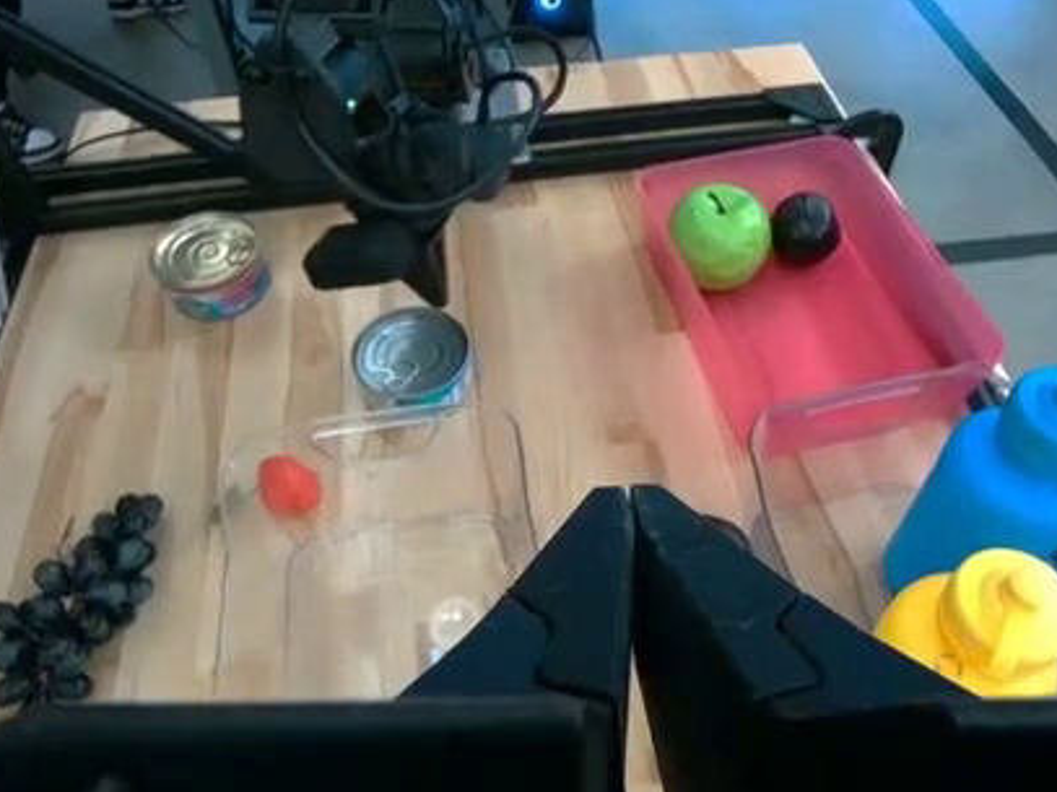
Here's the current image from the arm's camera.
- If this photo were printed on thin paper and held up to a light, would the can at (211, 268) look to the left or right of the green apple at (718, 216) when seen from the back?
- Right
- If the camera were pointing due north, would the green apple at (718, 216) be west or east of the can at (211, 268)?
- East
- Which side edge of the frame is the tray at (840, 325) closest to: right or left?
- Right
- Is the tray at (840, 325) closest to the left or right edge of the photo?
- Right
